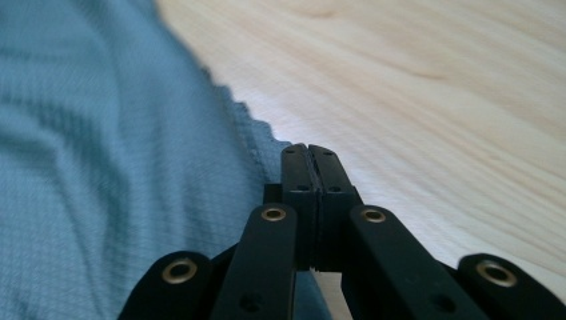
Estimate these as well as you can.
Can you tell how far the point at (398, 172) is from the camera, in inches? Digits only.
4.7

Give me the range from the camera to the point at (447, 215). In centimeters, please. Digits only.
11.5

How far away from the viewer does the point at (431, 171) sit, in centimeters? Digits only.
12.1

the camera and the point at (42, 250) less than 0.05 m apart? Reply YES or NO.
NO

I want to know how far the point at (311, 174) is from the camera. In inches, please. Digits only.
3.5

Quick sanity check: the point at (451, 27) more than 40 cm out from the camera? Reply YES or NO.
NO

